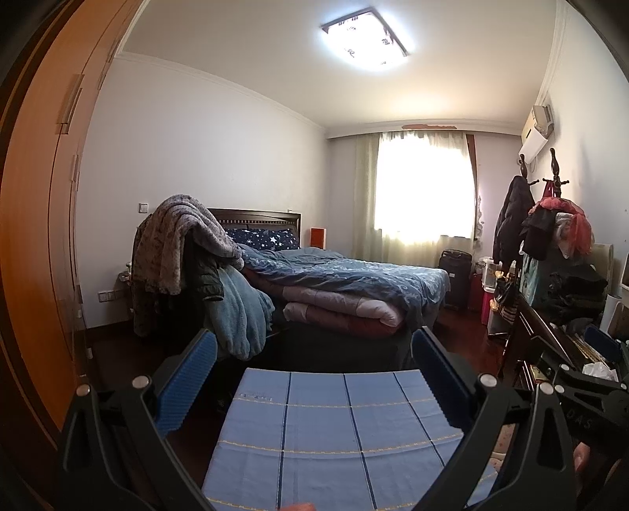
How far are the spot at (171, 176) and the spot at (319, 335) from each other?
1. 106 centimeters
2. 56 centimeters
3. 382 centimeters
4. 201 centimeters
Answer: 4.
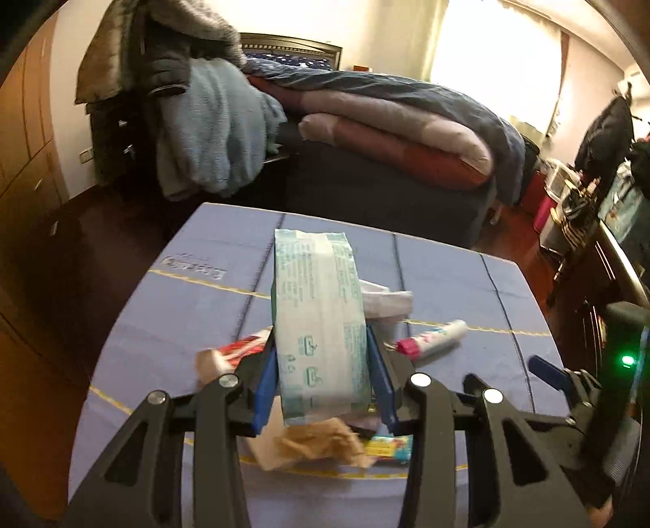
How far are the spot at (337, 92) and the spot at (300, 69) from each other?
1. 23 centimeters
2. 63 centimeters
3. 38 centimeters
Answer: 1.
